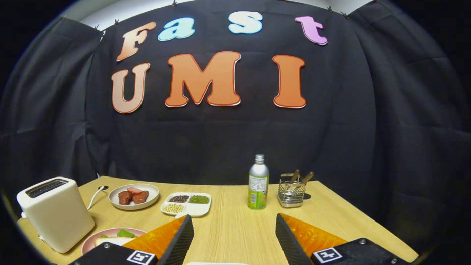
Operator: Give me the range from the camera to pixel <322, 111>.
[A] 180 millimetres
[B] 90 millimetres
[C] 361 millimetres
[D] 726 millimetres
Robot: D
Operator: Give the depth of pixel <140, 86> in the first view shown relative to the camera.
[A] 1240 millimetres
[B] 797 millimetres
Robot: B
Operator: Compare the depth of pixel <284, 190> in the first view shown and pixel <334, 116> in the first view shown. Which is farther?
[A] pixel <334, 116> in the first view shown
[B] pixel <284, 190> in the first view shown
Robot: A
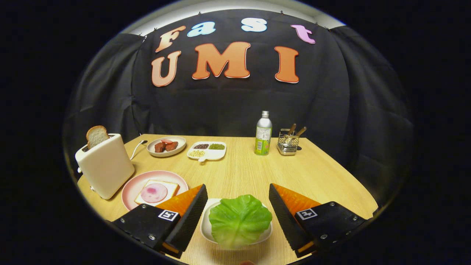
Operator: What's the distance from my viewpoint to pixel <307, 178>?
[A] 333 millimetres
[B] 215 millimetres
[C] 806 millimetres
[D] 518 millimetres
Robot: A
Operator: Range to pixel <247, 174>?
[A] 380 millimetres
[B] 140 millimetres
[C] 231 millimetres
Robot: A
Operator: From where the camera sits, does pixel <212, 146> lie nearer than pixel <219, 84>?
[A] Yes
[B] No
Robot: A
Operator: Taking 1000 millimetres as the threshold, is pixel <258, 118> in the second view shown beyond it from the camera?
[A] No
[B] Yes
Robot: A
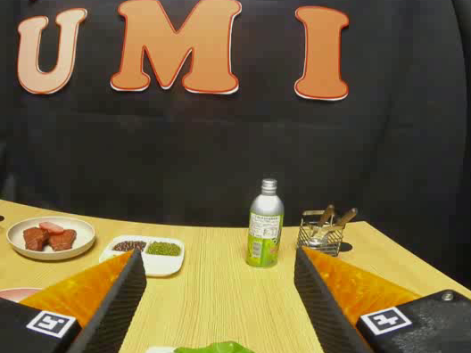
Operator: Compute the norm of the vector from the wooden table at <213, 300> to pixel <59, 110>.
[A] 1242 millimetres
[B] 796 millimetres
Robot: B
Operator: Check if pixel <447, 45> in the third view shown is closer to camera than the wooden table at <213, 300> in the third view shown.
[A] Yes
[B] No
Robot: B
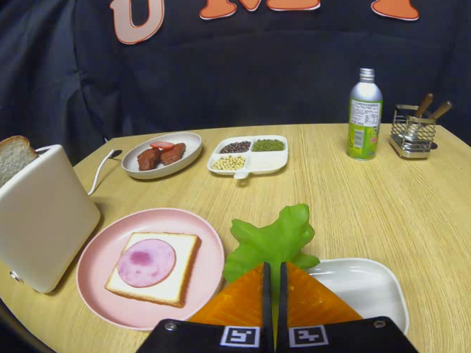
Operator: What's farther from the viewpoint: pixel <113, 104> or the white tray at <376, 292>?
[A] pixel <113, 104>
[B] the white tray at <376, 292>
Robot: A
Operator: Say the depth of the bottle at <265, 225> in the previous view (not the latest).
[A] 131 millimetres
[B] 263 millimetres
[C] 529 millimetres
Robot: C
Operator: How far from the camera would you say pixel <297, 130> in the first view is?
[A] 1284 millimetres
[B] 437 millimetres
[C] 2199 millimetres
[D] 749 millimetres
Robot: D
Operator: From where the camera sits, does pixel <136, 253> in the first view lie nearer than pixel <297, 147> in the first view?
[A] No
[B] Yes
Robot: B
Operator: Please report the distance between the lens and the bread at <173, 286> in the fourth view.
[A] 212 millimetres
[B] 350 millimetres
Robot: A
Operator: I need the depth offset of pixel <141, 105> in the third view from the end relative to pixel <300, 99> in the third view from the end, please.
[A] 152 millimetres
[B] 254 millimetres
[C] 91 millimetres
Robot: A
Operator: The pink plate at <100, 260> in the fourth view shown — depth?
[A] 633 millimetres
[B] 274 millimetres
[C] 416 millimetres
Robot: B
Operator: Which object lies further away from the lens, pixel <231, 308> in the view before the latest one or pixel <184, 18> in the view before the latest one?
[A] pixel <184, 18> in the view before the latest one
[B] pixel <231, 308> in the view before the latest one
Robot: A
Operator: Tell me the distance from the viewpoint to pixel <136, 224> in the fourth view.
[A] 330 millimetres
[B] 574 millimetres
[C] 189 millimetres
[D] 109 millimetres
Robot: A
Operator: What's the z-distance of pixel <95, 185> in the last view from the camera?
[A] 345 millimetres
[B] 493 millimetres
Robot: B
